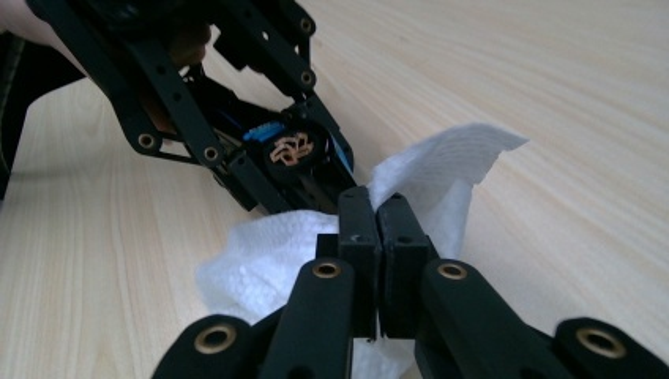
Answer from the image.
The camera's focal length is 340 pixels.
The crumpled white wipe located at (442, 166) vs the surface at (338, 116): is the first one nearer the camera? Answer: Yes
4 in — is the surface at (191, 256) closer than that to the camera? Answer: No
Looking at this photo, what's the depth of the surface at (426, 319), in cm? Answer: That's 7.0 cm.
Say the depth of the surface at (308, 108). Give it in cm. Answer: 15.0 cm, roughly.
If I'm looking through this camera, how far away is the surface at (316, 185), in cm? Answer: Approximately 13.6 cm.
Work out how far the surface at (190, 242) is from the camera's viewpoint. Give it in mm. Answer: Looks like 193 mm.
